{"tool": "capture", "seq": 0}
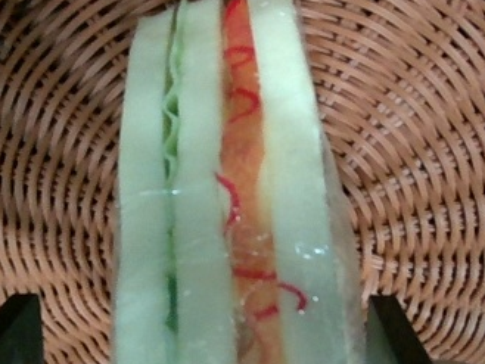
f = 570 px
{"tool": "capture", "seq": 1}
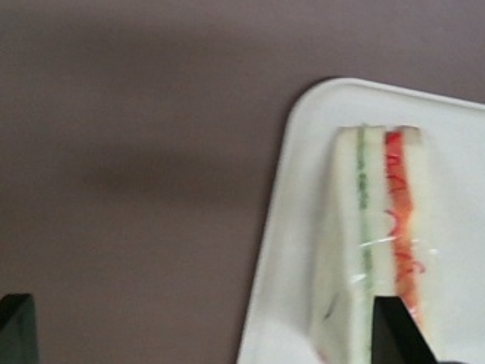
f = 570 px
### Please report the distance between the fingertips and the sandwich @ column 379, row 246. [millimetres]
156 millimeters.

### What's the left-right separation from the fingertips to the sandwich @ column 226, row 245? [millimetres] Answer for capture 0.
Right 6 millimeters.

